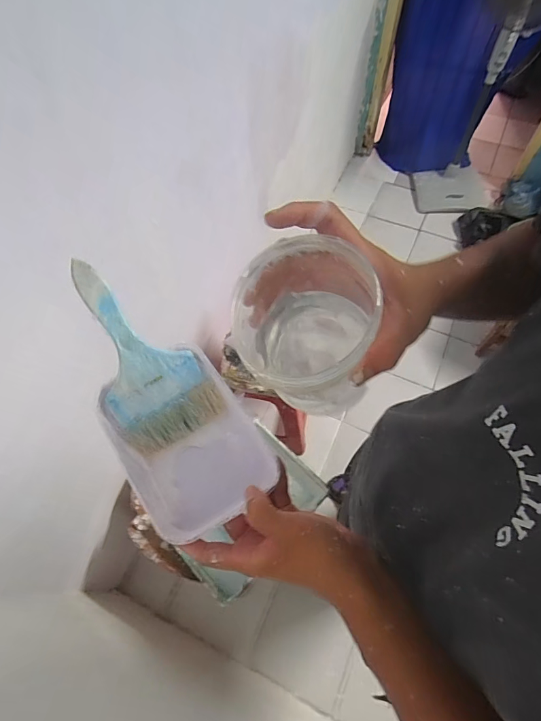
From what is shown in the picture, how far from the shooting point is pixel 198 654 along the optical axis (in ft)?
3.533

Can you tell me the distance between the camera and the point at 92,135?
146.6 cm

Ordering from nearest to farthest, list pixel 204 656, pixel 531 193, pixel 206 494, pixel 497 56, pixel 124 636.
pixel 206 494, pixel 124 636, pixel 204 656, pixel 497 56, pixel 531 193

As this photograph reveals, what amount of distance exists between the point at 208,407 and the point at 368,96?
1.960 metres

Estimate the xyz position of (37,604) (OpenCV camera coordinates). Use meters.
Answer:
(-0.505, 0.529, 0.834)

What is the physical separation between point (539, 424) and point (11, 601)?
3.220 ft

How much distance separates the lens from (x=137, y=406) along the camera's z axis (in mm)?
369

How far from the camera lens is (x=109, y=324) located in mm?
363

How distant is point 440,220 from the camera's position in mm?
1990

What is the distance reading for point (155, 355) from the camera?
14.57 inches

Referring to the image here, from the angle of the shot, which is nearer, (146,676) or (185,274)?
(146,676)

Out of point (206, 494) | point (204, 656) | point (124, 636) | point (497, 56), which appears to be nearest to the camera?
point (206, 494)

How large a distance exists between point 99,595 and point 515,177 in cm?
266.2

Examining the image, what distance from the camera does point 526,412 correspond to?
1.239 feet

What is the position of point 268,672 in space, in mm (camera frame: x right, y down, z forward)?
(-8, 929, 1147)

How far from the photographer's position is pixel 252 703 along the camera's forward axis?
92.0cm

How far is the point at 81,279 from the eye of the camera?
0.358m

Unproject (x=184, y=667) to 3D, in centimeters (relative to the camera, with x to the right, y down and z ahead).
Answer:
(-21.1, 75.0, 94.0)

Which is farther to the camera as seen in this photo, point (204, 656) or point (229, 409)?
point (204, 656)

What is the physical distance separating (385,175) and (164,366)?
7.038ft

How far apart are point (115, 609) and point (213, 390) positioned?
3.421ft

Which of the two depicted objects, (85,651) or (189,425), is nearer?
(189,425)

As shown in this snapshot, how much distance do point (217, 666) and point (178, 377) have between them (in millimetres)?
1065
